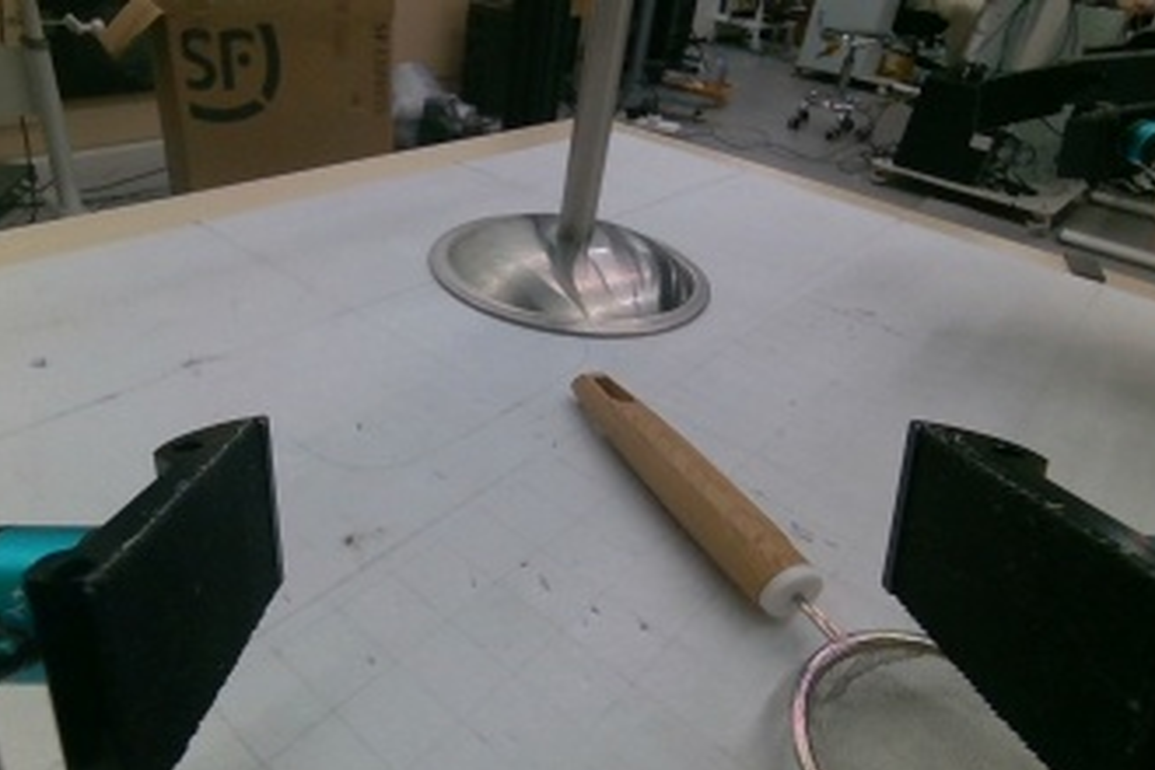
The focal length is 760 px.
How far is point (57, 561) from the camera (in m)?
0.06
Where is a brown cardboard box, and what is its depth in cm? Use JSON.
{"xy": [274, 64], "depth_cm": 172.5}
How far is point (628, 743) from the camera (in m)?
0.18
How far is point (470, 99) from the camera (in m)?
3.20
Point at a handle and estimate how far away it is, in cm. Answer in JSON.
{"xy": [736, 533], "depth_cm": 22.0}
